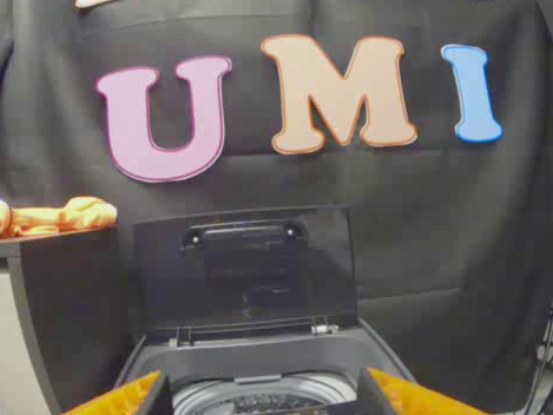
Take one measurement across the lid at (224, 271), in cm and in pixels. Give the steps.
True size ≈ 36.1 cm
Edges: (139, 277), (352, 264)
Size in the image = sqrt((352 - 139)^2 + (277 - 264)^2) = 213 px
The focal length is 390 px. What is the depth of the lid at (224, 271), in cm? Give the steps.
Depth = focal length * true size / size in the image = 390 * 36.1 / 213 = 66.1 cm
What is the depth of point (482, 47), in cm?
79.8
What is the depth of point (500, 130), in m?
0.812
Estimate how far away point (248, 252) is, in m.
0.628
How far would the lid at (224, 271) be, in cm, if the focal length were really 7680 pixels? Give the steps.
Depth = focal length * true size / size in the image = 7680 * 36.1 / 213 = 1301.6 cm
